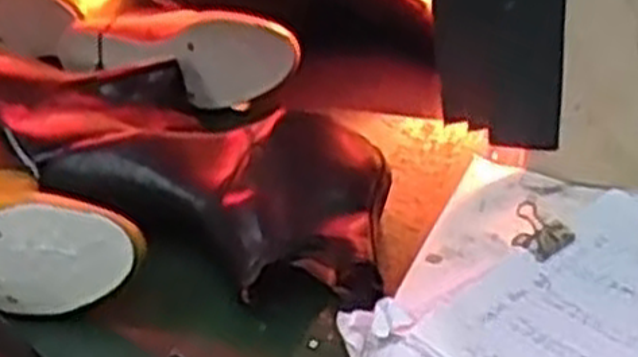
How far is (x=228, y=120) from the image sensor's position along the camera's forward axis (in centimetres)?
97.4

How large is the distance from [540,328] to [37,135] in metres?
0.454

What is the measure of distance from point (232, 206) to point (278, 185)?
3.6 cm

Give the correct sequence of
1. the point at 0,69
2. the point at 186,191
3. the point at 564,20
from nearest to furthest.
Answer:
the point at 564,20 → the point at 186,191 → the point at 0,69

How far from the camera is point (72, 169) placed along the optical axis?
0.832m

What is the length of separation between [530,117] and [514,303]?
158 mm

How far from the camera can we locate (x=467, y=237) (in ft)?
2.340

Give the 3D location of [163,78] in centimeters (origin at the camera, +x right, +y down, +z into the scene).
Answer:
(-13.8, -8.9, 94.2)

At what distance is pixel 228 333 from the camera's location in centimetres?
70.0

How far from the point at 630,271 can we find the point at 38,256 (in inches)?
15.71

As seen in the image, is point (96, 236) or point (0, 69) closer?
point (96, 236)

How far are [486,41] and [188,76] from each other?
0.344 metres

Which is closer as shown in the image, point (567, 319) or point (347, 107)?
point (567, 319)

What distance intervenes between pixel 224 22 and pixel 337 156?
23.5cm

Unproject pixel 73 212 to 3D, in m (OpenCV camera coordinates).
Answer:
(-0.166, 0.023, 0.713)

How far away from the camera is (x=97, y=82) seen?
92.7 centimetres

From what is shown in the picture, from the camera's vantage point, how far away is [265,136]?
788 mm

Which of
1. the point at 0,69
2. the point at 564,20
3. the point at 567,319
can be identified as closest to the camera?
the point at 567,319

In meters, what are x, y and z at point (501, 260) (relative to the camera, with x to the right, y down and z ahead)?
(0.119, 0.054, 0.674)

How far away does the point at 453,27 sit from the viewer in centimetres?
73.2

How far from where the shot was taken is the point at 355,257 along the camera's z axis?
2.359ft

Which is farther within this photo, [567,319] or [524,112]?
[524,112]

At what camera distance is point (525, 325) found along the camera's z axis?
0.621m
